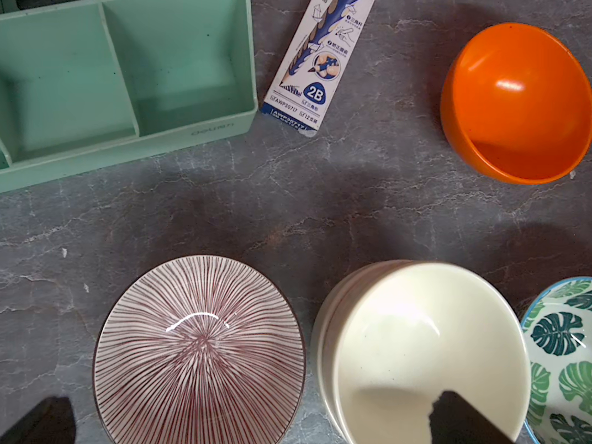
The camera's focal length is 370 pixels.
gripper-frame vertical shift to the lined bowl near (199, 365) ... Down by 11.1cm
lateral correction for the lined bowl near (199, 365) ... Left
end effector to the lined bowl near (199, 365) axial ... 10.9cm
